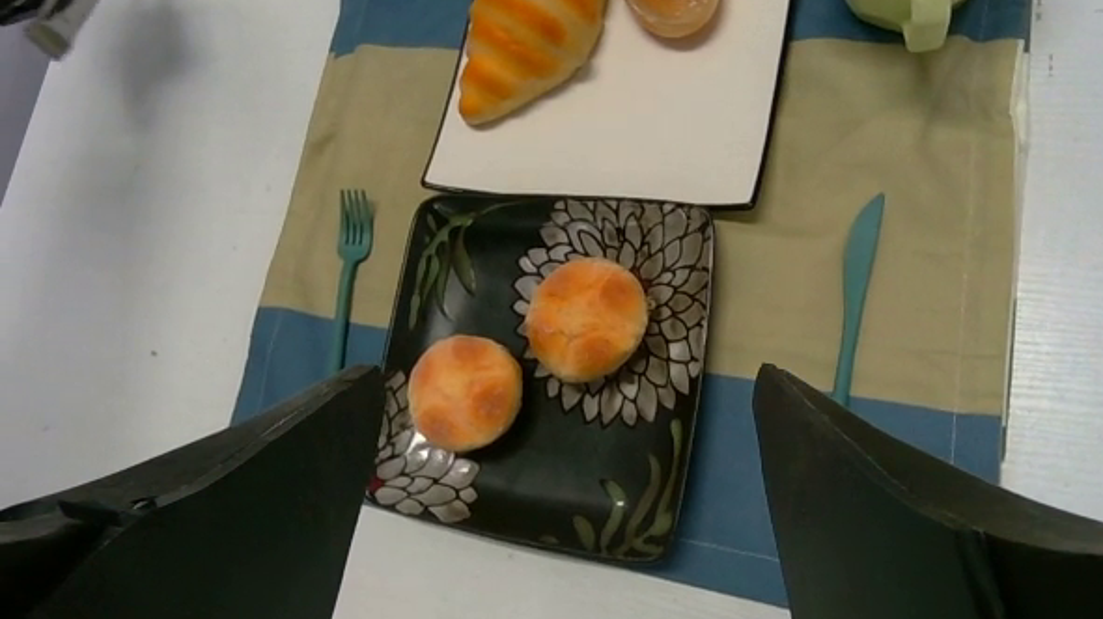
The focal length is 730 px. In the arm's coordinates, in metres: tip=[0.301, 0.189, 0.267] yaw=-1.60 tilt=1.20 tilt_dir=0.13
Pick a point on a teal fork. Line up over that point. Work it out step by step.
Teal fork: at (355, 245)
Going straight down, the gripper lands at: (764, 466)
Gap right in the image ~ -0.264 m
Gap up in the image ~ 0.149 m
Image right, in the arm's axes = (cos(yaw), sin(yaw)) = (cos(-1.60), sin(-1.60)) = (-0.029, -1.000)
Image up, in the arm's axes = (-sin(yaw), cos(yaw)) = (1.000, -0.029)
Move = gap right * image right + gap up * image up = -0.264 * (-0.029, -1.000) + 0.149 * (1.000, -0.029) = (0.157, 0.260) m
New position = tip + move = (0.301, 0.189) + (0.157, 0.260) = (0.458, 0.449) m
Length of the move = sqrt(0.157**2 + 0.260**2) = 0.304 m
Lined up before the move (within 0.02 m)? 0.304 >= 0.02, so no
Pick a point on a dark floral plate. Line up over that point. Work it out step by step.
Dark floral plate: at (586, 470)
Going straight down, the gripper lands at: (764, 466)
Gap right in the image ~ -0.093 m
Gap up in the image ~ -0.002 m
Image right, in the arm's axes = (cos(yaw), sin(yaw)) = (cos(-1.60), sin(-1.60)) = (-0.029, -1.000)
Image up, in the arm's axes = (-sin(yaw), cos(yaw)) = (1.000, -0.029)
Move = gap right * image right + gap up * image up = -0.093 * (-0.029, -1.000) + (-0.002) * (1.000, -0.029) = (0.001, 0.093) m
New position = tip + move = (0.301, 0.189) + (0.001, 0.093) = (0.302, 0.282) m
Length of the move = sqrt(0.001**2 + 0.093**2) = 0.093 m
Lined up before the move (within 0.02 m)? 0.093 >= 0.02, so no
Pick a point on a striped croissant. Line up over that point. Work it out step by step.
Striped croissant: at (536, 17)
Going straight down, the gripper lands at: (764, 466)
Gap right in the image ~ -0.108 m
Gap up in the image ~ 0.254 m
Image right, in the arm's axes = (cos(yaw), sin(yaw)) = (cos(-1.60), sin(-1.60)) = (-0.029, -1.000)
Image up, in the arm's axes = (-sin(yaw), cos(yaw)) = (1.000, -0.029)
Move = gap right * image right + gap up * image up = -0.108 * (-0.029, -1.000) + 0.254 * (1.000, -0.029) = (0.257, 0.101) m
New position = tip + move = (0.301, 0.189) + (0.257, 0.101) = (0.558, 0.290) m
Length of the move = sqrt(0.257**2 + 0.101**2) = 0.276 m
Lined up before the move (within 0.02 m)? 0.276 >= 0.02, so no
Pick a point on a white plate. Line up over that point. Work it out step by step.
White plate: at (657, 120)
Going straight down, the gripper lands at: (764, 466)
Gap right in the image ~ -0.050 m
Gap up in the image ~ 0.199 m
Image right, in the arm's axes = (cos(yaw), sin(yaw)) = (cos(-1.60), sin(-1.60)) = (-0.029, -1.000)
Image up, in the arm's axes = (-sin(yaw), cos(yaw)) = (1.000, -0.029)
Move = gap right * image right + gap up * image up = -0.050 * (-0.029, -1.000) + 0.199 * (1.000, -0.029) = (0.200, 0.044) m
New position = tip + move = (0.301, 0.189) + (0.200, 0.044) = (0.501, 0.233) m
Length of the move = sqrt(0.200**2 + 0.044**2) = 0.205 m
Lined up before the move (within 0.02 m)? 0.205 >= 0.02, so no
